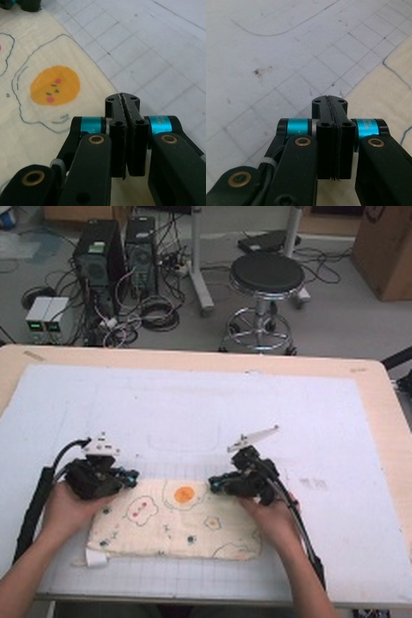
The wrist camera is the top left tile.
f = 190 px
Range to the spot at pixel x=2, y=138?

13.6 cm

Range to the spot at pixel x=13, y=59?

16.8 cm

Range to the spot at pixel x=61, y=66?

14.8 cm

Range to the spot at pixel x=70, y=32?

16.1 cm

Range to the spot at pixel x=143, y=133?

7.6 cm

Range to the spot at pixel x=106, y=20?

15.4 cm

